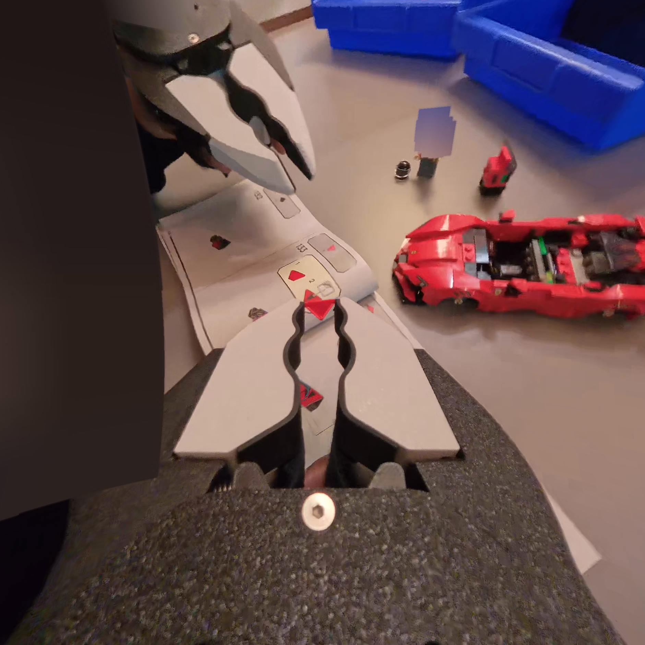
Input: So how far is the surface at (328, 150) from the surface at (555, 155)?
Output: I'd say 21.5 centimetres.
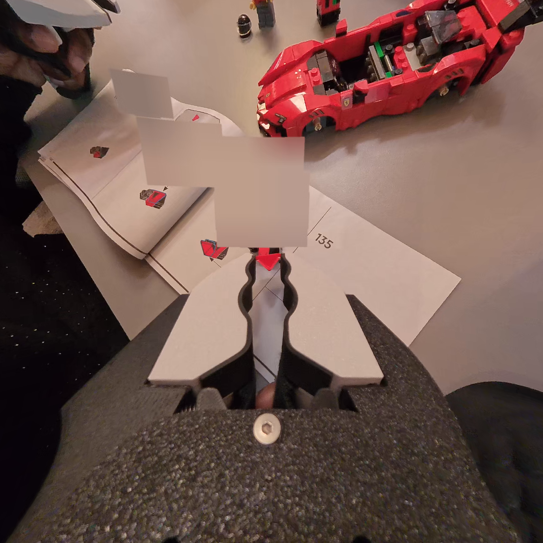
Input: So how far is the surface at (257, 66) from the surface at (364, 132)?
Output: I'd say 12.5 centimetres.
